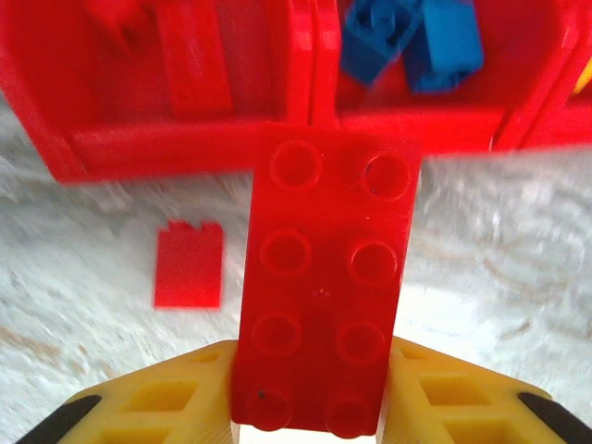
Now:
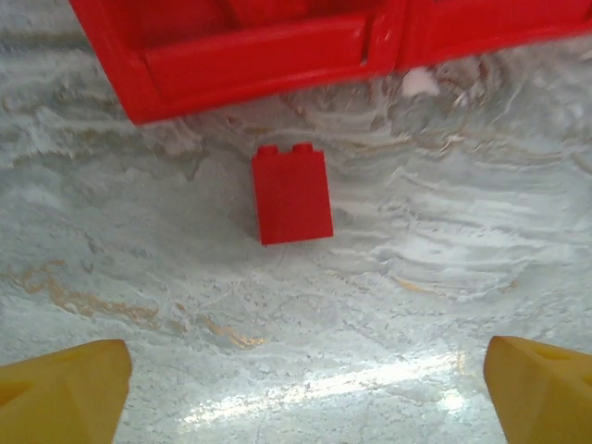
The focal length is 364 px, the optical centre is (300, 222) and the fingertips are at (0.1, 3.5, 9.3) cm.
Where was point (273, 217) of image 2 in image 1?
[167, 284]
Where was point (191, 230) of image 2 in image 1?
[108, 280]
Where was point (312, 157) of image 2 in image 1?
[216, 237]
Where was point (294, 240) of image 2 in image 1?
[182, 307]
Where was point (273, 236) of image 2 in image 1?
[166, 300]
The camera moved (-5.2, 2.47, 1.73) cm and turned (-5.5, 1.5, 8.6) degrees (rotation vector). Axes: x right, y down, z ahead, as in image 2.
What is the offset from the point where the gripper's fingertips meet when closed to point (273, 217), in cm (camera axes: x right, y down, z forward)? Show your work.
Same point in image 1: (167, 284)
Lens distortion: small
Corrected for the turn = (167, 284) rotated by (5.5, -1.5, -8.6) degrees = (166, 269)
Shift in x = 166 - 273 = -107 px
Pixels from centre = 166 - 300 = -134 px
Depth = (focal length * move right - pixels from centre * move ahead) / shift = (364 * (-5.2) - (-134) * 1.73) / (-107) = (-1892.8 - (-231.82)) / (-107) = -1660.98 / (-107) = 15.5 cm
Right of the camera = (x - centre x) * depth / focal length = (273 - 300) * 15.5 / 364 = -1.1 cm
Down from the camera = (y - centre y) * depth / focal length = (217 - 222) * 15.5 / 364 = -0.2 cm
From the fingertips = (right, down, depth) - fingertips = (-1.1, -0.2, 15.5) - (0.1, 3.5, 9.3) = (-1.2, -3.7, 6.2) cm
Would the fingertips close on that exact spot? no
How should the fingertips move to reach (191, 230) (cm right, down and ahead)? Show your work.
Same point in image 1: (108, 280)
Lens distortion: small
Corrected for the turn = (108, 280) rotated by (5.5, -1.5, -8.6) degrees = (107, 274)
Shift in x = 107 - 191 = -84 px
Pixels from centre = 107 - 300 = -193 px
Depth = (focal length * move right - pixels from centre * move ahead) / shift = (364 * (-5.2) - (-193) * 1.73) / (-84) = (-1892.8 - (-333.89)) / (-84) = -1558.91 / (-84) = 18.6 cm
Right of the camera = (x - centre x) * depth / focal length = (191 - 300) * 18.6 / 364 = -5.6 cm
Down from the camera = (y - centre y) * depth / focal length = (230 - 222) * 18.6 / 364 = 0.4 cm
From the fingertips = (right, down, depth) - fingertips = (-5.6, 0.4, 18.6) - (0.1, 3.5, 9.3) = (-5.7, -3.1, 9.3) cm
Would the fingertips close on that exact spot? no
